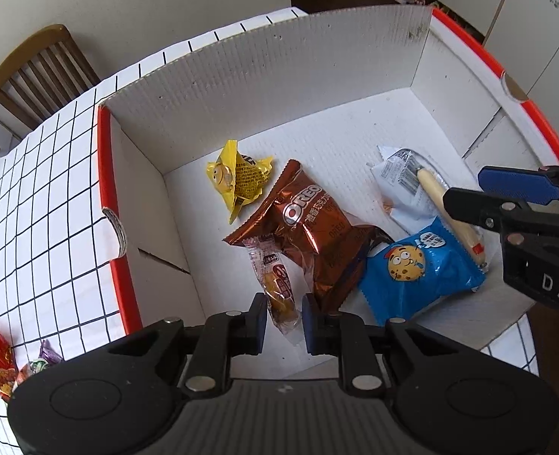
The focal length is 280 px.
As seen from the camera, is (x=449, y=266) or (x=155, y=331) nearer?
(x=155, y=331)

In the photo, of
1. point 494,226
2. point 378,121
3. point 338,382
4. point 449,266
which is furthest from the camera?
point 378,121

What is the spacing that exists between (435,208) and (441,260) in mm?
51

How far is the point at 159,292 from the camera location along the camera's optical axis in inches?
5.75

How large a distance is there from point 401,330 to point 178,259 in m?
0.166

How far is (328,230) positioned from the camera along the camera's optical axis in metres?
0.166

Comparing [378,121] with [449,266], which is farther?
[378,121]

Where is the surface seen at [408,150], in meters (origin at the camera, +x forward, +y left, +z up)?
(0.189, -0.096, 0.058)

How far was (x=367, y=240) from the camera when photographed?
17.5 centimetres

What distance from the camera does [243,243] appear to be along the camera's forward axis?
17.6cm

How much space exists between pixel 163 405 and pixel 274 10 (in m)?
1.261

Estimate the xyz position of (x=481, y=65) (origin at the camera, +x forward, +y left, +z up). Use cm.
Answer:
(14.8, -15.4, 12.5)

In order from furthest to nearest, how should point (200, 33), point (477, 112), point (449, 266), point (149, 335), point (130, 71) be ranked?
1. point (200, 33)
2. point (130, 71)
3. point (477, 112)
4. point (449, 266)
5. point (149, 335)

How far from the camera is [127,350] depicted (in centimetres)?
7.3

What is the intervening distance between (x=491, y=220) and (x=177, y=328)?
14.2cm

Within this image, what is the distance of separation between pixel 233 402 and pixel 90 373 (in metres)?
0.039

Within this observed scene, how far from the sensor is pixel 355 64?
21.1 centimetres

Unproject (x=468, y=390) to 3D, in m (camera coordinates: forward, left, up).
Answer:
(0.047, -0.044, -0.038)

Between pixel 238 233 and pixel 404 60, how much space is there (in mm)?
223

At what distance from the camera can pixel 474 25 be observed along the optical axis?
1101 millimetres

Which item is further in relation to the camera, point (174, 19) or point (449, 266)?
point (174, 19)

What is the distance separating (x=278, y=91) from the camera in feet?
0.706

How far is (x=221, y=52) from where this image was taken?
0.530 feet
